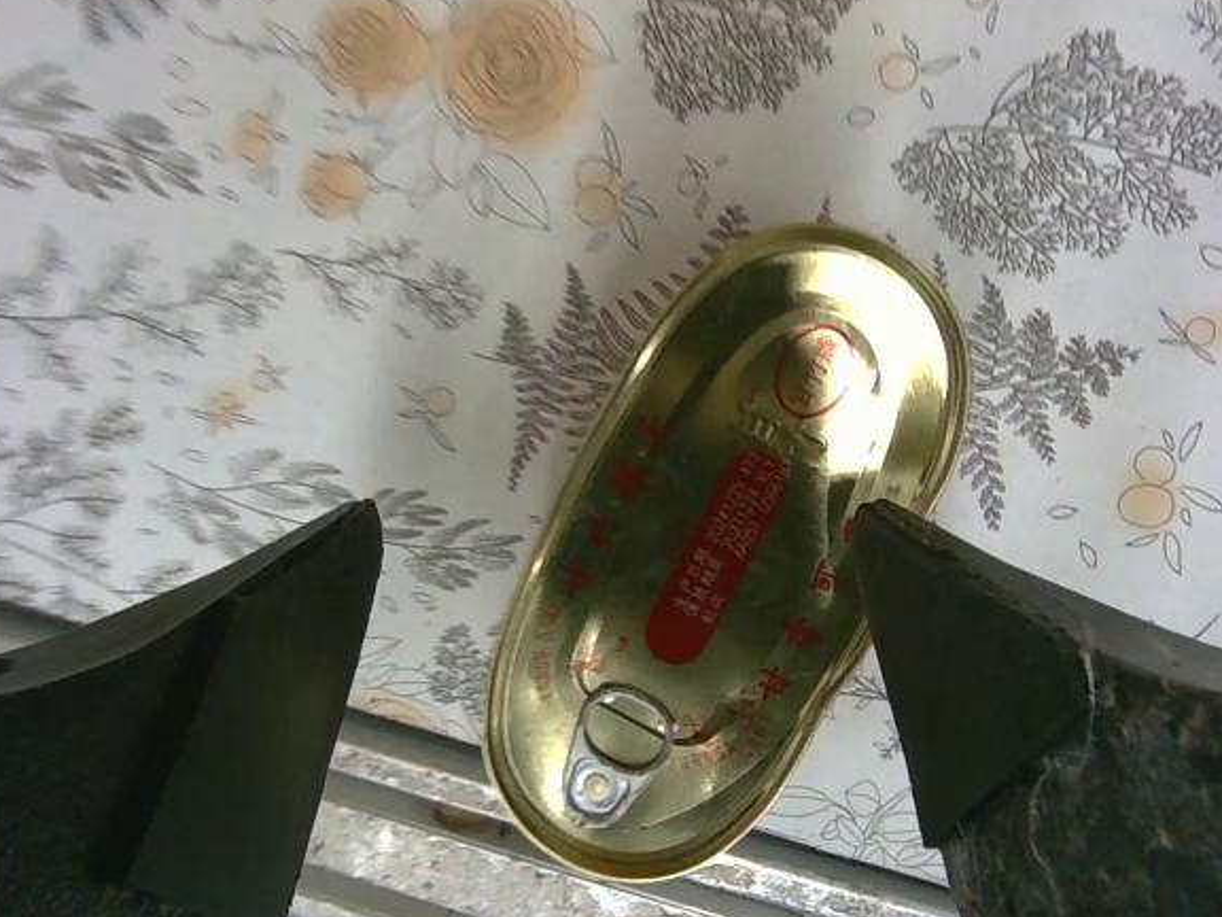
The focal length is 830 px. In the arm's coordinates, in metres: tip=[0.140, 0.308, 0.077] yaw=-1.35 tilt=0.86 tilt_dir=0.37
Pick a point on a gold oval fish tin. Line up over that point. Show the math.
Gold oval fish tin: pixel (684, 633)
Spot straight below the gripper: (641, 507)
Offset right in the picture ≈ 0.008 m
Offset up in the picture ≈ -0.026 m
Picture right, in the arm's axes = (cos(yaw), sin(yaw)) = (cos(-1.35), sin(-1.35)) = (0.219, -0.976)
Picture up, in the arm's axes = (-sin(yaw), cos(yaw)) = (0.976, 0.219)
Move = offset right · picture right + offset up · picture up = 0.008 · (0.219, -0.976) + (-0.026) · (0.976, 0.219) = (-0.024, -0.014) m
Goal = tip + move = (0.140, 0.308) + (-0.024, -0.014) = (0.116, 0.294) m
Distance to move = √((-0.024)² + (-0.014)²) = 0.028 m
Lined up to begin with (within 0.02 m)? 0.028 ≥ 0.02, so no
